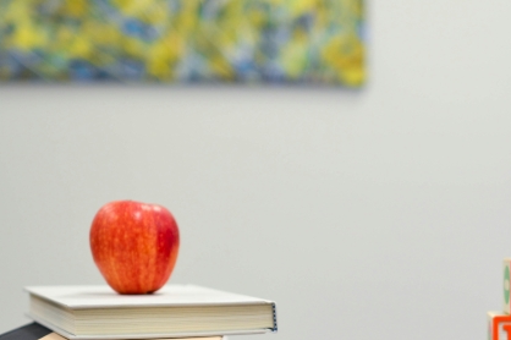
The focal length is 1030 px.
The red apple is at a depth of 93.1 centimeters.
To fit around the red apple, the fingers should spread 8.1 centimeters.
